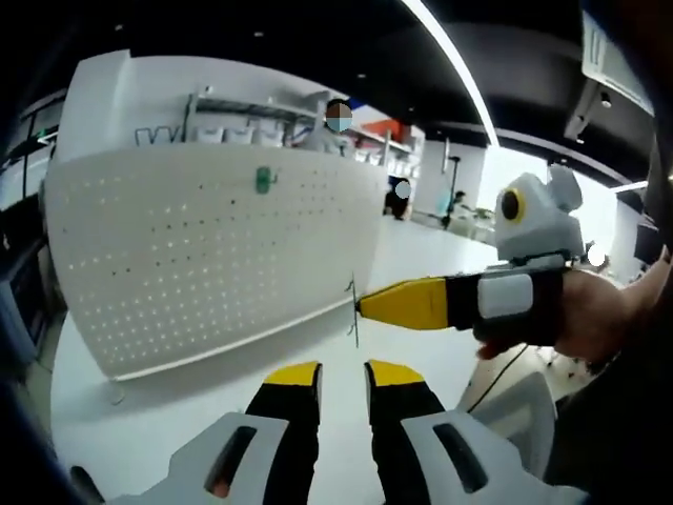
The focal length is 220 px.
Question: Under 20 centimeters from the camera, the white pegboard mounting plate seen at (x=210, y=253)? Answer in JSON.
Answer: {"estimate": false}

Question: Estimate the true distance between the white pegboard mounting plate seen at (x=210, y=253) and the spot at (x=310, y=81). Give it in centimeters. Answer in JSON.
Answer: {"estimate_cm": 343.0}

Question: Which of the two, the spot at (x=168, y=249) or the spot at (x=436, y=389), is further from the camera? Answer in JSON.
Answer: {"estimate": "spot at (x=436, y=389)"}

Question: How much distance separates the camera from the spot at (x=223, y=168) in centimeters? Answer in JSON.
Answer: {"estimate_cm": 27.2}

